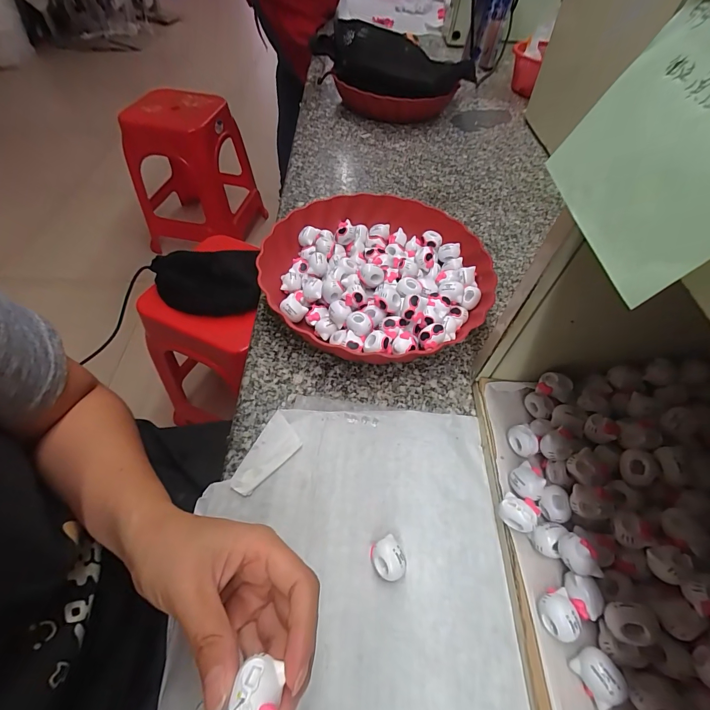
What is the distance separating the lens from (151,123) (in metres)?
1.401

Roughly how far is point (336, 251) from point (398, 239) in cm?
8.7

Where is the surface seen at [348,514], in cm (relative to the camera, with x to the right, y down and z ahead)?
(-0.5, 12.3, 27.9)

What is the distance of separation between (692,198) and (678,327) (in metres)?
0.176

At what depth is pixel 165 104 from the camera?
138.6 centimetres

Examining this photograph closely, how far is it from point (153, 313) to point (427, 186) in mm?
584

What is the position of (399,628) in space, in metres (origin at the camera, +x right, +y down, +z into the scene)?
(0.029, 0.179, 0.237)

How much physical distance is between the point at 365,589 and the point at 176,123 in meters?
1.675

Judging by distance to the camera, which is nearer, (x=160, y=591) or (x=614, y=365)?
(x=160, y=591)

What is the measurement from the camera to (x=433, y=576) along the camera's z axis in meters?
0.255

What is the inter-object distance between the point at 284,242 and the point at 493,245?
27.4 cm

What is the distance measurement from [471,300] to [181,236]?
158.7cm

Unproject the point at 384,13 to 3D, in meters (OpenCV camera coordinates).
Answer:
(0.107, -1.234, 1.307)

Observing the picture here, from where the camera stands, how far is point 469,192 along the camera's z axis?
0.562 metres

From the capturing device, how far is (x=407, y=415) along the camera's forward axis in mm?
319

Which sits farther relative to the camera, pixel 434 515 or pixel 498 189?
pixel 498 189

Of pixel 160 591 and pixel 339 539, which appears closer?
pixel 160 591

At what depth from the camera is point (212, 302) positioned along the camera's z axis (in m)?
0.737

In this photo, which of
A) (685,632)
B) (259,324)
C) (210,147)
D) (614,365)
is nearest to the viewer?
(685,632)

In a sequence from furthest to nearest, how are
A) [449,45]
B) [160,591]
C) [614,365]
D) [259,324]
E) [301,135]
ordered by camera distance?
1. [449,45]
2. [301,135]
3. [259,324]
4. [614,365]
5. [160,591]

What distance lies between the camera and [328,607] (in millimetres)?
243

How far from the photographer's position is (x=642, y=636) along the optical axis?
0.205 m

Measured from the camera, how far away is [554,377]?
0.301 meters
